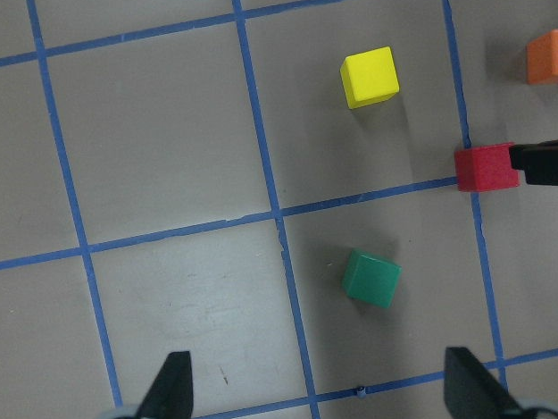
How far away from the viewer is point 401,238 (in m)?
0.508

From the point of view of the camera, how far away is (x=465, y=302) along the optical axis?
0.513 meters

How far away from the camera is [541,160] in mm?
314

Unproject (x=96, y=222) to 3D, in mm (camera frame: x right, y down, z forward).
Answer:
(-222, 15, 506)

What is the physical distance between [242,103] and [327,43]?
12.3cm

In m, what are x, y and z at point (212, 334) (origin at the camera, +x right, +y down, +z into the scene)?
(-0.082, 0.155, 0.515)

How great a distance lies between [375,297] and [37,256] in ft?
1.339

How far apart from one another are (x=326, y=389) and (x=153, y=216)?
0.305m

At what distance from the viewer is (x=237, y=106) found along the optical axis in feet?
1.629

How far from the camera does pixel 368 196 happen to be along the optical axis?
50.4 cm

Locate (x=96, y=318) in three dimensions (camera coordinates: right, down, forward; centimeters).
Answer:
(-22.5, 13.5, 51.4)

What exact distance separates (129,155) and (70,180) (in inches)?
3.09

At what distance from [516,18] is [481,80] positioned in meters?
0.084

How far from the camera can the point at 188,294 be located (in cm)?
51.2

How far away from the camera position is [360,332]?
0.515m

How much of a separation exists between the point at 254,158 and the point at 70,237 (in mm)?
244

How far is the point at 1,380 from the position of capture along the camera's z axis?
519 millimetres

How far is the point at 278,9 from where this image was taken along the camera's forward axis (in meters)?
0.489
